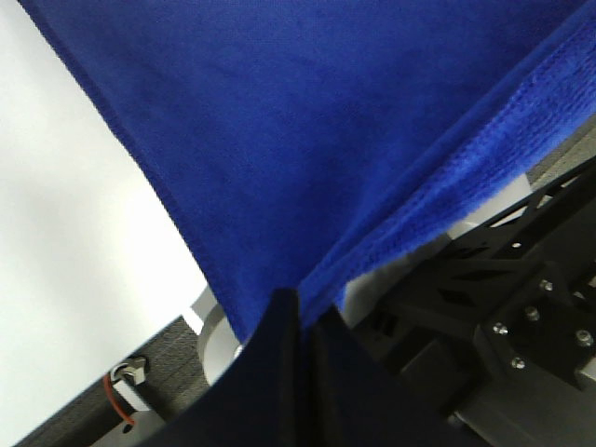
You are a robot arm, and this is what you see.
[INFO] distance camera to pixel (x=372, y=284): 20.6 inches
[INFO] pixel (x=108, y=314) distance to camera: 10.4 inches
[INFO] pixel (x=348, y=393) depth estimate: 2.9 inches
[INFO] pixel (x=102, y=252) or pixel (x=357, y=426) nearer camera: pixel (x=357, y=426)
